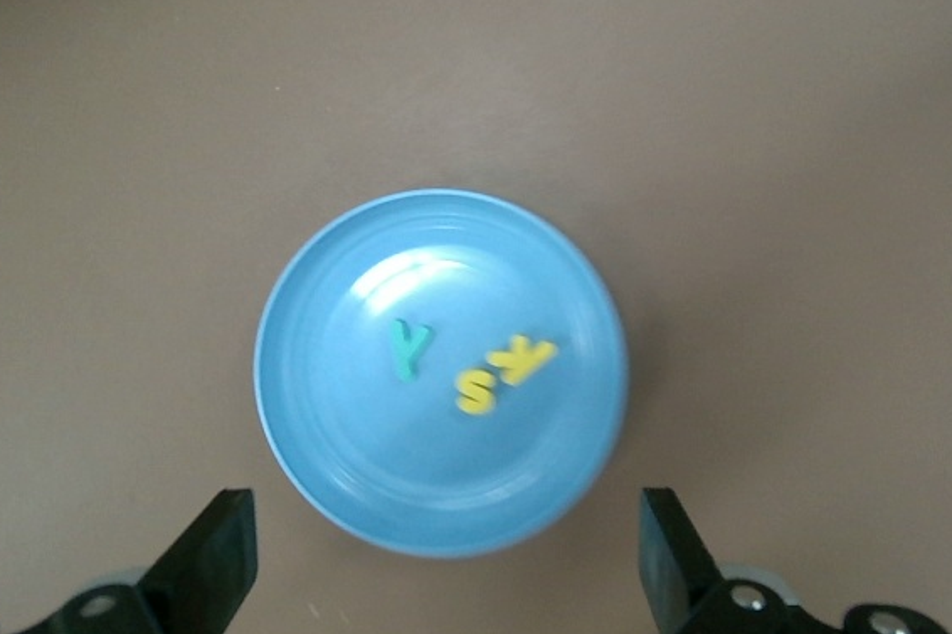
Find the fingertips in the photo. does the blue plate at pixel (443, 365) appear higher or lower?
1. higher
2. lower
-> 1. higher
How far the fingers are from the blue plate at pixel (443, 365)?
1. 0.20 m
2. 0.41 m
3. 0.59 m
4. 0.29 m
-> 1. 0.20 m
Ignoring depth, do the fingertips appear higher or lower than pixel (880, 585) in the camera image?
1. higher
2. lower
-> 1. higher
